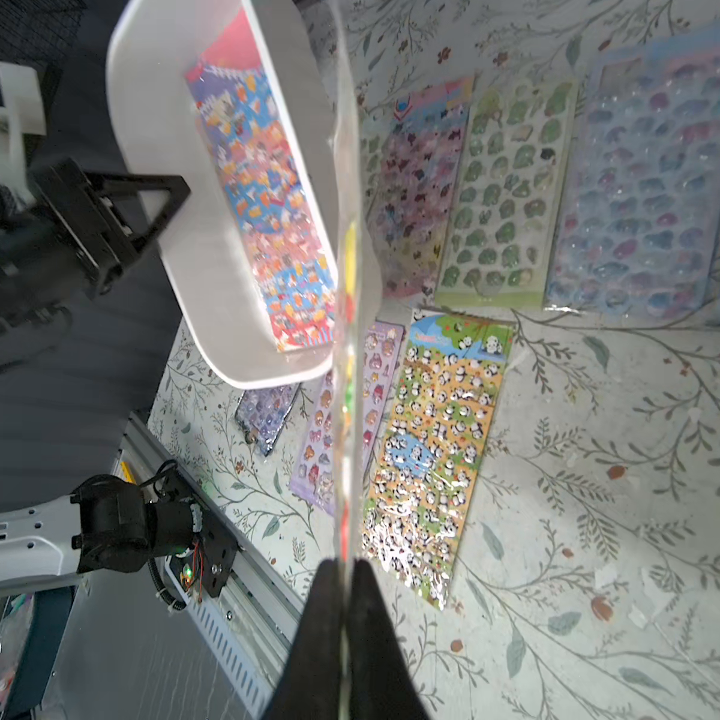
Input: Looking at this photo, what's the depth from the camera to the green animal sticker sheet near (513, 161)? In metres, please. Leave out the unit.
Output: 0.358
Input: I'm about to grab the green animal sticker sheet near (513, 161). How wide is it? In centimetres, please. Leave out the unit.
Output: 9.7
